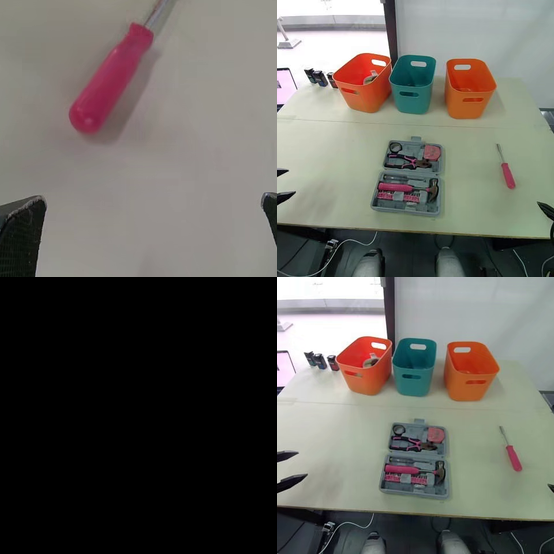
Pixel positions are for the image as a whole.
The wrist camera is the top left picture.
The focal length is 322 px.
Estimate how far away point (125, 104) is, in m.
0.20
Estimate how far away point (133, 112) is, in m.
0.20
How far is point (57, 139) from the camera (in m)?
0.19
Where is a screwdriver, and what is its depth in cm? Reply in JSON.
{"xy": [109, 81], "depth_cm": 19.2}
